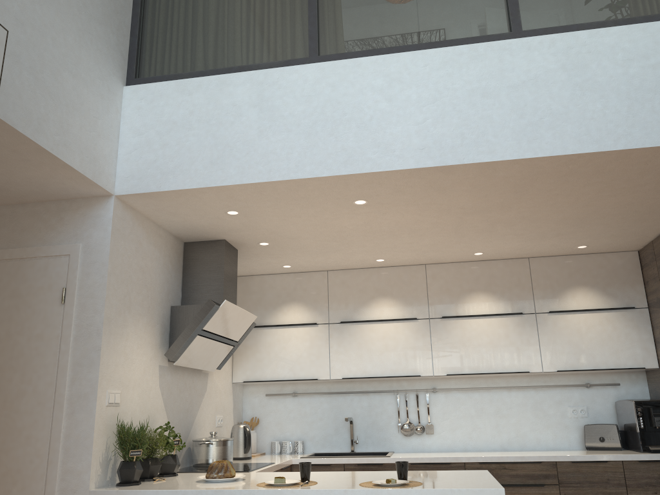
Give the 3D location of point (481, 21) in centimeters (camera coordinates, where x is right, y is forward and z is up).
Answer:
(85, 320, 126)

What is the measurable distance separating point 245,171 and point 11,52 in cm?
121

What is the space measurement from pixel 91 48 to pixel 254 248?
180 cm

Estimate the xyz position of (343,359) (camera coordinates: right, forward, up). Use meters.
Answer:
(0.12, 4.84, -0.95)

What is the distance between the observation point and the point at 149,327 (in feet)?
11.6

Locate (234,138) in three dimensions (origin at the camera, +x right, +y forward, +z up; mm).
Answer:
(-534, 3208, 610)

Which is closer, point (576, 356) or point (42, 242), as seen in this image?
point (42, 242)

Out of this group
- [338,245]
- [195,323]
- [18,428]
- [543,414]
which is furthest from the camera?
[543,414]

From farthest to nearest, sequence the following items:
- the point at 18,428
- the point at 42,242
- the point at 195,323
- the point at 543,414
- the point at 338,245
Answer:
the point at 543,414
the point at 338,245
the point at 195,323
the point at 42,242
the point at 18,428

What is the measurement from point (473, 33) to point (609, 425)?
10.5 feet

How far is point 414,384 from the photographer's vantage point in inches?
197

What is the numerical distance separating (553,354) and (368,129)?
2.63 m

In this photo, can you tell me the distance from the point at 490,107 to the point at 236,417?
11.2ft

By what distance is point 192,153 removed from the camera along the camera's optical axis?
3227mm

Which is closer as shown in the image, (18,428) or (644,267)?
(18,428)

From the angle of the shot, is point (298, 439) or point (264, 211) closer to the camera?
point (264, 211)

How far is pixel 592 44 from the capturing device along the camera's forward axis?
3.00m

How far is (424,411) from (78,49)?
12.4 ft

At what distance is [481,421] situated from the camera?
483 centimetres

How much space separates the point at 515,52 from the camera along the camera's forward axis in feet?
10.0

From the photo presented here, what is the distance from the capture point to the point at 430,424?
4.88m

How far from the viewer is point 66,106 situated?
2851 mm

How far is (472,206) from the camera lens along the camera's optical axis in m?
3.57
